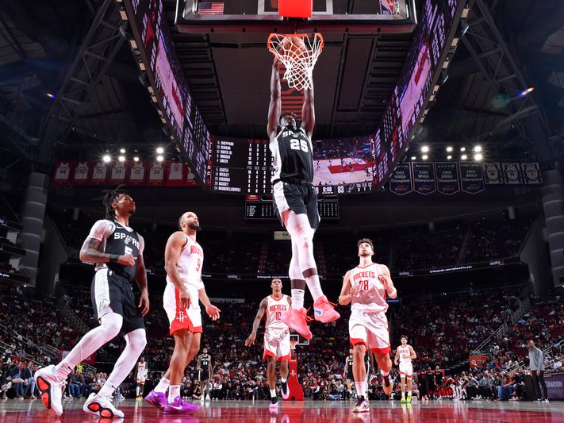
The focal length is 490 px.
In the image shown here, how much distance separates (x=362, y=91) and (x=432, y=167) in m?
10.8

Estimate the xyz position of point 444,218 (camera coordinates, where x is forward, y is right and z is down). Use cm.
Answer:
(3346, 1118, 49)

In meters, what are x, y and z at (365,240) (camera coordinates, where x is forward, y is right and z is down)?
(6.77, 1.16, 0.41)

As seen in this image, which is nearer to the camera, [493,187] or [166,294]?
[166,294]

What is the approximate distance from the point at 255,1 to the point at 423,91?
6.61 m

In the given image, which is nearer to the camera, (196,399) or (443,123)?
(196,399)

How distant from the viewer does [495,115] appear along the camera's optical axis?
2841 centimetres

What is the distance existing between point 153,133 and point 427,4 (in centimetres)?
2202

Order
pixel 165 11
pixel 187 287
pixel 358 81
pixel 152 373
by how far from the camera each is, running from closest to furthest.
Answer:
pixel 187 287 < pixel 165 11 < pixel 358 81 < pixel 152 373

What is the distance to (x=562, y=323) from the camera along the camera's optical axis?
23.3m

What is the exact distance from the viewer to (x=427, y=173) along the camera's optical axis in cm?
2603

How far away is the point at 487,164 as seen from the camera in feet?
87.7

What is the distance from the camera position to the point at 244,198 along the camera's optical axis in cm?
3014

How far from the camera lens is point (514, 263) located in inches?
1144

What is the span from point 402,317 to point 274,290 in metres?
23.3

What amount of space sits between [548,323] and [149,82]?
72.9 feet

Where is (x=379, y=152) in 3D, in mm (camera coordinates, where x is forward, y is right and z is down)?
(17365, 3476, -2091)

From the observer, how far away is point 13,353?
62.7ft

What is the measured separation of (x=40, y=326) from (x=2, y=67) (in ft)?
43.2

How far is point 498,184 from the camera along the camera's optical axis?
26374 mm

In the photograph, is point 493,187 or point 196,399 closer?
point 196,399

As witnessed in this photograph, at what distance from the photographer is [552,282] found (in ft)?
96.6

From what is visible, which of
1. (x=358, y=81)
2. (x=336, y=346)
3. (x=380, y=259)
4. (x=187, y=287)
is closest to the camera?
(x=187, y=287)
